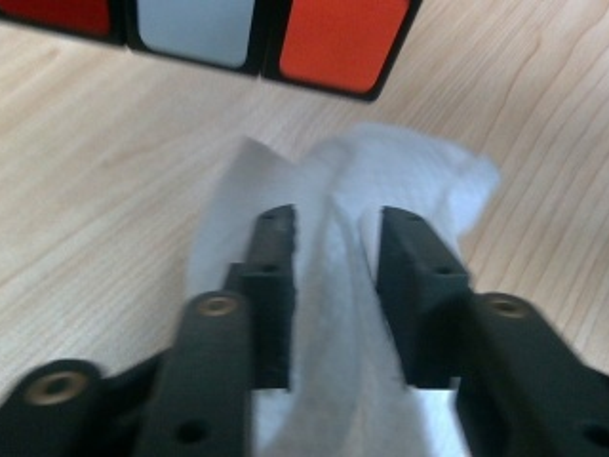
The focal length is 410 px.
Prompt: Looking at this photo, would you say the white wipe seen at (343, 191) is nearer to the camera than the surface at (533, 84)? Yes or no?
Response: Yes

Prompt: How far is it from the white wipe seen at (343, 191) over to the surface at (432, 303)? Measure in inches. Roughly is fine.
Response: That's roughly 3 in.

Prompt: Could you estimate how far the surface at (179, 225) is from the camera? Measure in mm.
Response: About 146 mm.

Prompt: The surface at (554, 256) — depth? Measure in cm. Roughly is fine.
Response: It's 16 cm away.

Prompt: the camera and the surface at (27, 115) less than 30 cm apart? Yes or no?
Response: Yes

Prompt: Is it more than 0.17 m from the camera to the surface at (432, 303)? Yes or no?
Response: No

